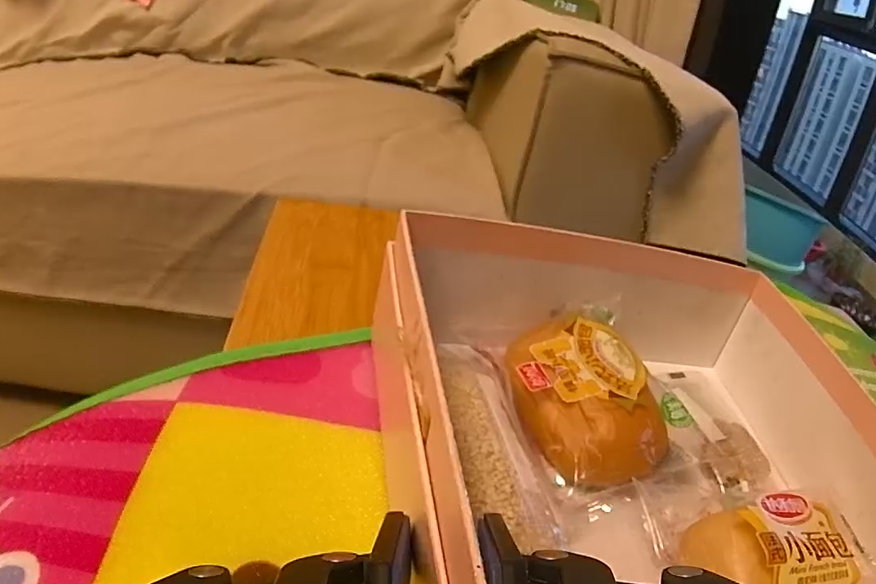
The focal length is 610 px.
In the photo, is the pink box at (458, 276) further right or further left than the bread roll at (603, 438)?
[a] left
[b] right
Answer:
[a]
Quick one: the bread roll at (603, 438) wider than 2.4 cm?
[a] Yes
[b] No
Answer:
[a]
Which vertical direction in the image is the bread roll at (603, 438) from the pink box at (458, 276)? Select up or down.
[a] up
[b] down
Answer:
[b]
